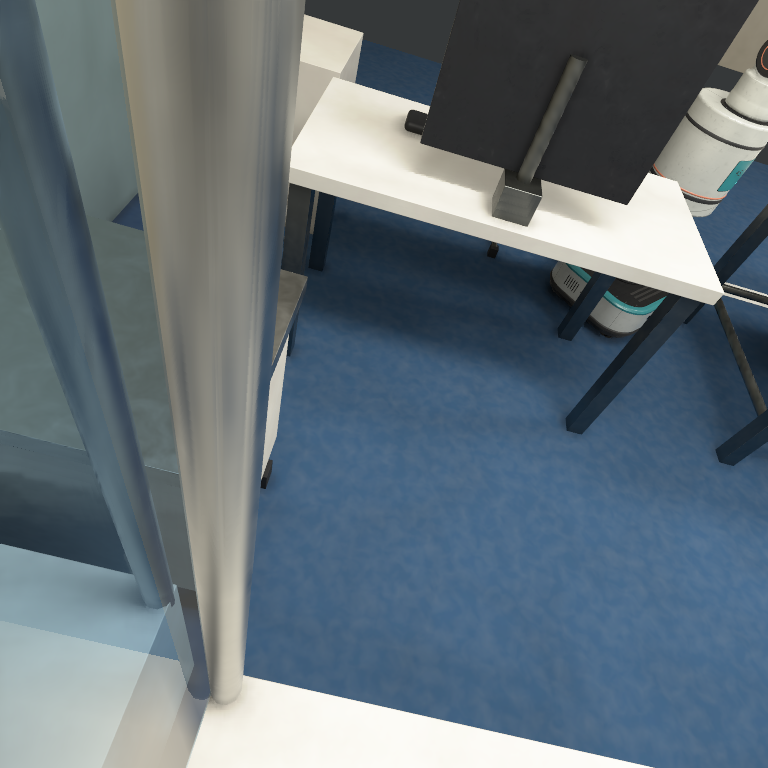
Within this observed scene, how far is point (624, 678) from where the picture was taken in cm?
144.1

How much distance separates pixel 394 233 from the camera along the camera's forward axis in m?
2.505

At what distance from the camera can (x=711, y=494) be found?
192.2 centimetres

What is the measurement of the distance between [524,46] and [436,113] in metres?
0.234

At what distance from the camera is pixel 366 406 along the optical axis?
5.997ft

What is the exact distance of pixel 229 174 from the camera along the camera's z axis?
0.138m

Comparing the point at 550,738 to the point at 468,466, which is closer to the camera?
the point at 550,738

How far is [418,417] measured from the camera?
184.8cm

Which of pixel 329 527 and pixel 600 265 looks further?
pixel 329 527

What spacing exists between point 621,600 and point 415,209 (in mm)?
1273

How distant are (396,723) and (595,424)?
4.927 feet

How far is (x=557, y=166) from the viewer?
4.381ft

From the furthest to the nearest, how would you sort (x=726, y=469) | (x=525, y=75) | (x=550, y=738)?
(x=726, y=469), (x=550, y=738), (x=525, y=75)

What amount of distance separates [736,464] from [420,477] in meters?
1.283

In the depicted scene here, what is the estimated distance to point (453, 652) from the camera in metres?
1.386

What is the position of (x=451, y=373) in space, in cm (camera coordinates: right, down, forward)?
(25.5, -4.0, 201.5)

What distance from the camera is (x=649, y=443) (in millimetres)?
2014

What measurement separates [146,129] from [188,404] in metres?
0.110

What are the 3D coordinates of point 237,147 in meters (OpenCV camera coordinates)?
(-0.037, -0.059, 0.134)

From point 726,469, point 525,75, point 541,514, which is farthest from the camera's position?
point 726,469

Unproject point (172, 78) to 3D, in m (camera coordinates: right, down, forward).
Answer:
(-0.047, -0.069, 0.120)

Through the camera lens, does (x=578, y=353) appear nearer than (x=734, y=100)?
No

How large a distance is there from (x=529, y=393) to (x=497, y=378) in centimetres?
13.3
